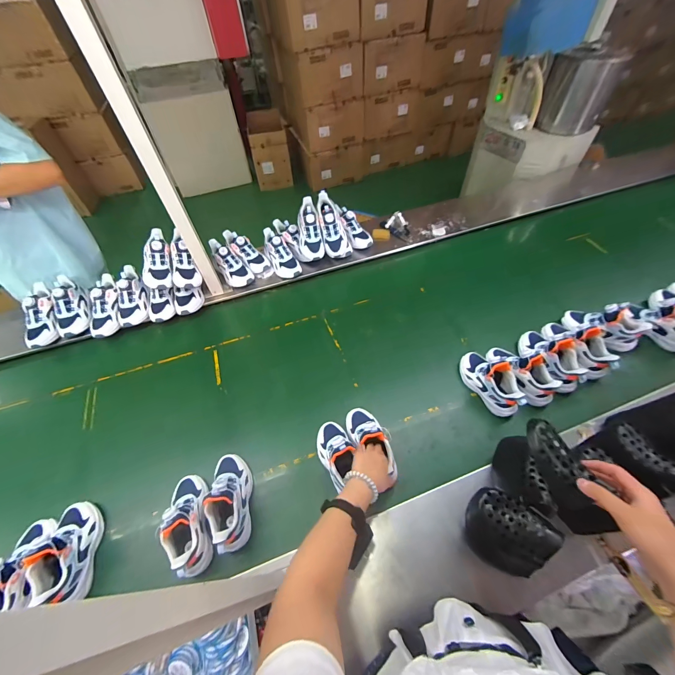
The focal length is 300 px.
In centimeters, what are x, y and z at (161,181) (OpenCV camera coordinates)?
(-44.4, -39.4, 76.0)

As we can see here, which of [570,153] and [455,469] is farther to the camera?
[570,153]

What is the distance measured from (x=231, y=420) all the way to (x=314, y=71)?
8.031 ft

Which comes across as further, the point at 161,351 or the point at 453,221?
the point at 453,221

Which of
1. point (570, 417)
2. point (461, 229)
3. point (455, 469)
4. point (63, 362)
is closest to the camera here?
point (455, 469)

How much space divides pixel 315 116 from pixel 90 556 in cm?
277.0

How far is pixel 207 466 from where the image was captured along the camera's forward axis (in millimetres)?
797

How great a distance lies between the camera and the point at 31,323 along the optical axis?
3.105 ft

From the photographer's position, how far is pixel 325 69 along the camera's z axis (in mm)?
2128

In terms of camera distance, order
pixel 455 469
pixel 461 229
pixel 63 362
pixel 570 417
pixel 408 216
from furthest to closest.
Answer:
1. pixel 408 216
2. pixel 461 229
3. pixel 63 362
4. pixel 570 417
5. pixel 455 469

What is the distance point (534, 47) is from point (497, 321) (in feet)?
3.418

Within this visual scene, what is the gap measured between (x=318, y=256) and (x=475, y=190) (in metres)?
1.186

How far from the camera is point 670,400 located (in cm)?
56.7

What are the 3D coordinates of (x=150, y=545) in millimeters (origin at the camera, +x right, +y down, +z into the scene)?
(-427, 477, 690)

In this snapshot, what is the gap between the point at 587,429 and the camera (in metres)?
0.725

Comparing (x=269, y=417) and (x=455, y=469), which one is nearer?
(x=455, y=469)

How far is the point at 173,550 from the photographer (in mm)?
599

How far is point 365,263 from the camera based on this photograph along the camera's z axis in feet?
3.992

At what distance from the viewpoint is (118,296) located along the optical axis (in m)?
0.990

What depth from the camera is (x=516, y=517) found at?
0.468 m

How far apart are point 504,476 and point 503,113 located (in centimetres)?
169.1

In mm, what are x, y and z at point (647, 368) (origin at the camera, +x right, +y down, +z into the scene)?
(881, 88, 855)

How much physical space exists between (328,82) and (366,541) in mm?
2777
